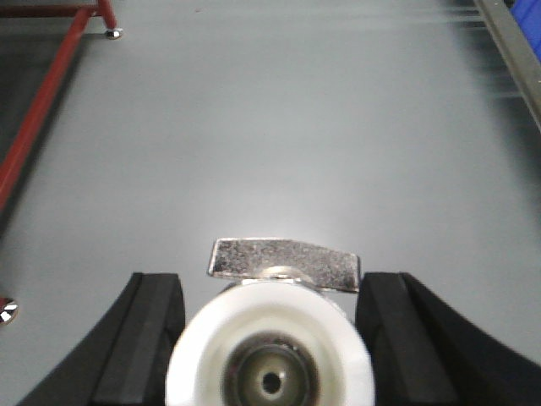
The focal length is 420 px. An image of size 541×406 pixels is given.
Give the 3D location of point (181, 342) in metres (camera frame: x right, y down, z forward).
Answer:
(-0.024, 0.041, 0.112)

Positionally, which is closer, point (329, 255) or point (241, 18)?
point (329, 255)

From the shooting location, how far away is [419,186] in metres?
1.45

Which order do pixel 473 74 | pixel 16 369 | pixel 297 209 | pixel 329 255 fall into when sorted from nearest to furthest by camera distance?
pixel 329 255 < pixel 16 369 < pixel 297 209 < pixel 473 74

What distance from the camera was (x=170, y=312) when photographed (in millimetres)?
118

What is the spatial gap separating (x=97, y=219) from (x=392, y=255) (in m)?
0.94

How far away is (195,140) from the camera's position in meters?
1.56

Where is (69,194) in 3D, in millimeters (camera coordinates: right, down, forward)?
(-663, 18, 1394)

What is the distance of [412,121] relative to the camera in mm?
1624

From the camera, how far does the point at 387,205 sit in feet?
4.57

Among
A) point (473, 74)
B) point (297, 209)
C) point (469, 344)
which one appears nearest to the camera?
point (469, 344)

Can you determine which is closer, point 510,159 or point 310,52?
point 510,159

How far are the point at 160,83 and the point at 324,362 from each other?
5.762 feet

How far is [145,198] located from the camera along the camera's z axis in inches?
54.36

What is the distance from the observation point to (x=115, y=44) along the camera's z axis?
6.166ft

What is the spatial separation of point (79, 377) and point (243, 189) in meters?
1.34

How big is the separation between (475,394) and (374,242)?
127.5cm

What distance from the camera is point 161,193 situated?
54.93 inches

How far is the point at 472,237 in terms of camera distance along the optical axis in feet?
4.33

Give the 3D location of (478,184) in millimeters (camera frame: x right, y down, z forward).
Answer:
(709, -16, 1430)

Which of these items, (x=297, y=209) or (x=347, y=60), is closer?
(x=297, y=209)

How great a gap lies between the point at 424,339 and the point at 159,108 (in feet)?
5.43

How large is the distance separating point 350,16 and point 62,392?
2084 mm
